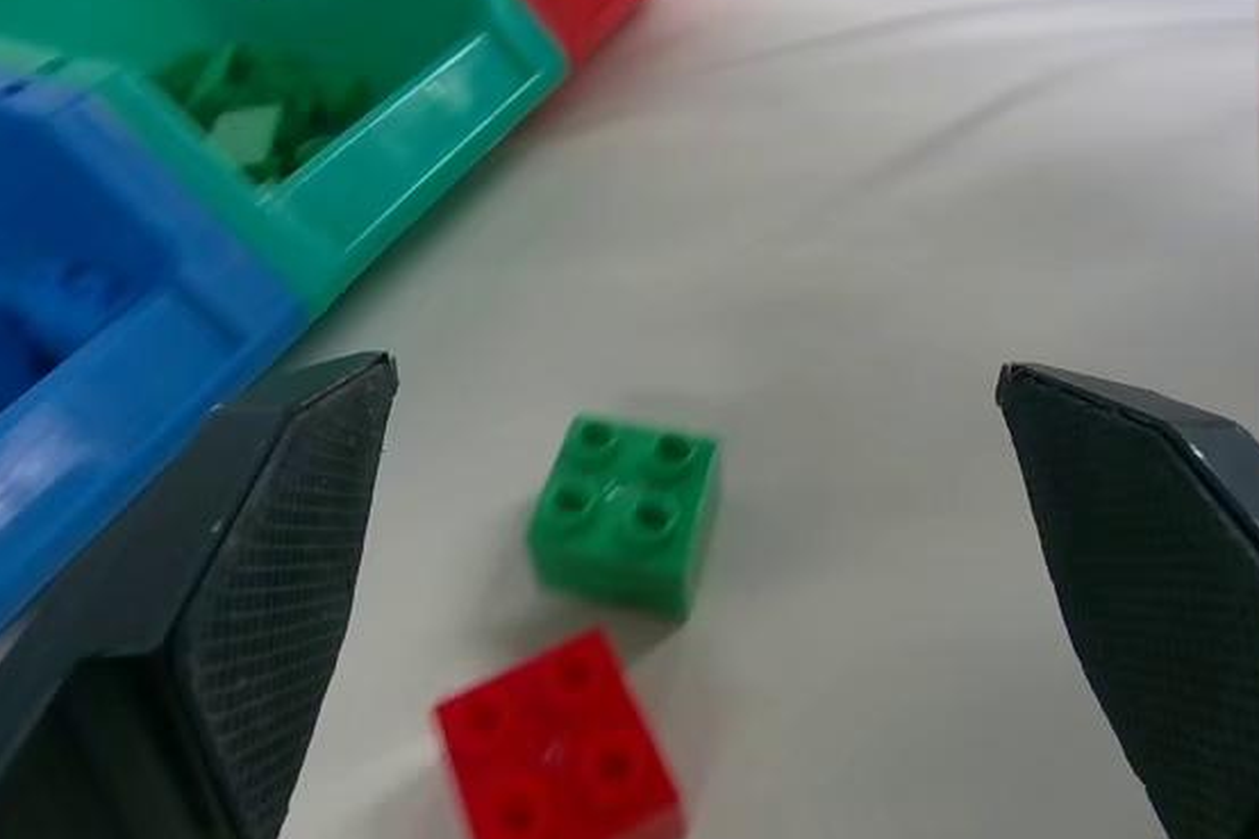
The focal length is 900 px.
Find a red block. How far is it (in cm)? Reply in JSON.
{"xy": [553, 756], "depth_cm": 14.1}
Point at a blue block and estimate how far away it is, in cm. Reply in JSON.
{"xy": [82, 289], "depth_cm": 21.3}
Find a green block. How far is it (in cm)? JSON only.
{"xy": [619, 533], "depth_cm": 17.0}
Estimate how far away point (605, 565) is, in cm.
16.9
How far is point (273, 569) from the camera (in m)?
0.069
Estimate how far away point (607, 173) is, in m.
0.285
